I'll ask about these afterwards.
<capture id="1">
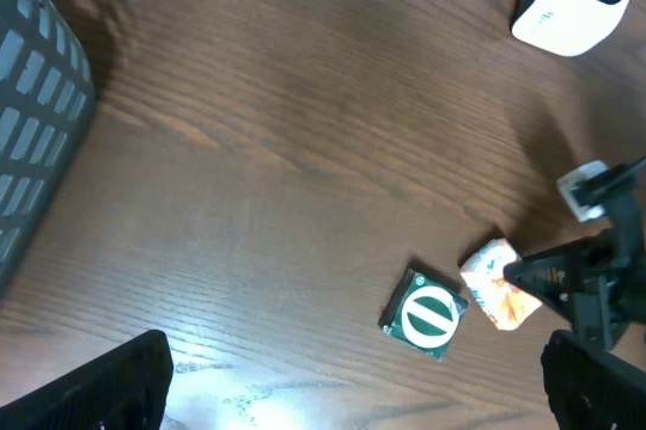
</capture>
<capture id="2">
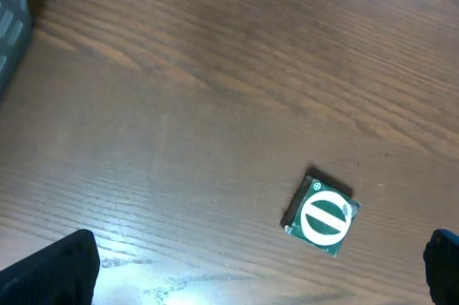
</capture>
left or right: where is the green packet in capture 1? Right
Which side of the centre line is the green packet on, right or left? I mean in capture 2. Right
